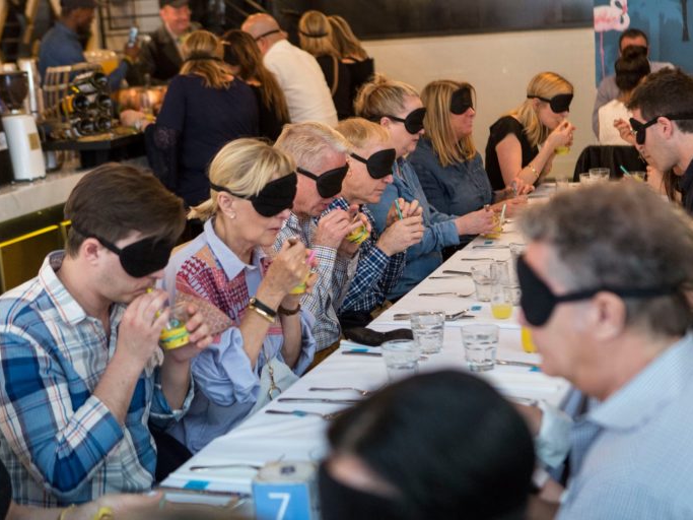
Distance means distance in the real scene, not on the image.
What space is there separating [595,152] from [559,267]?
15.7 ft

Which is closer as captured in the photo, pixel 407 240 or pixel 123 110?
pixel 407 240

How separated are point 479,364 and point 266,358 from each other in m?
0.66

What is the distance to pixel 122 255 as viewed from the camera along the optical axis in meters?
2.37

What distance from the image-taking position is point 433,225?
14.6 feet

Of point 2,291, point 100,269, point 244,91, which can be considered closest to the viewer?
point 100,269

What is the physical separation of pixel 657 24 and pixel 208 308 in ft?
17.9

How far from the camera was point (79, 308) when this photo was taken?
93.2 inches

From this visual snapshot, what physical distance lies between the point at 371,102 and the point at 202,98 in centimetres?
140

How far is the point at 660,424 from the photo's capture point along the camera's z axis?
152 centimetres

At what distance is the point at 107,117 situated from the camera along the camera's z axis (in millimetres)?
5583

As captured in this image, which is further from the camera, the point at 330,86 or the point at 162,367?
the point at 330,86

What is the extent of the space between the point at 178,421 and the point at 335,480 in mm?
1861

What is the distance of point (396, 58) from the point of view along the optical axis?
369 inches

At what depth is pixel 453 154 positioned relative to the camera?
5.09 meters

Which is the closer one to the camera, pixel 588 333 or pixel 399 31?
pixel 588 333

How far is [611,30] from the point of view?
730cm

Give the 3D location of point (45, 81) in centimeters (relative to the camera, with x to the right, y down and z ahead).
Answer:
(-167, -98, 571)

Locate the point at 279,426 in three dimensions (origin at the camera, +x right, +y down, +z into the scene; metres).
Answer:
(-0.15, 0.38, 2.38)

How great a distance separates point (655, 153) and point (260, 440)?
2.67 meters

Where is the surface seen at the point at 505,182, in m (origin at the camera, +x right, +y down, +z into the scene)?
(0.89, -0.43, 5.80)

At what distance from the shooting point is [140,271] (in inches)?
94.2

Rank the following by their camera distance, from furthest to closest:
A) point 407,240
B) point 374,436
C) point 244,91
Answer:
point 244,91, point 407,240, point 374,436
